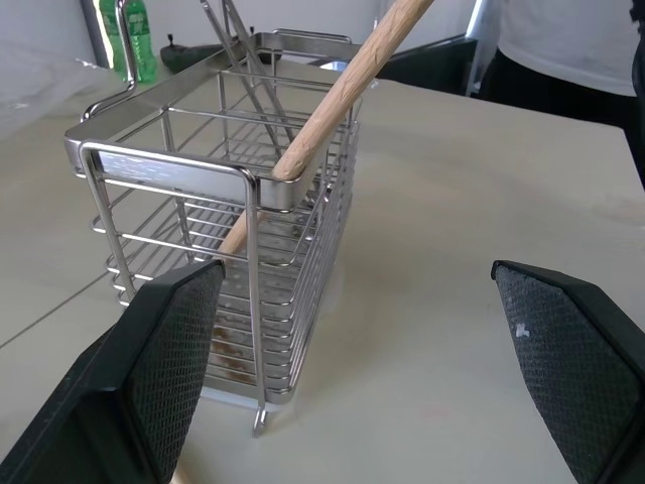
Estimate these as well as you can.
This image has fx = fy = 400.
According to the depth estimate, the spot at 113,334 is 6.4 cm from the camera.
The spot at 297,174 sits 12.4 cm from the camera.
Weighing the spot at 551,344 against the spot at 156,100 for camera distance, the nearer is the spot at 551,344.
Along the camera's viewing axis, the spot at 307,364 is 23.5 cm out.
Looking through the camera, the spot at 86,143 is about 12.8 cm away.
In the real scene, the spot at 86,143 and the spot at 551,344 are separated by 14.2 cm, point to point.
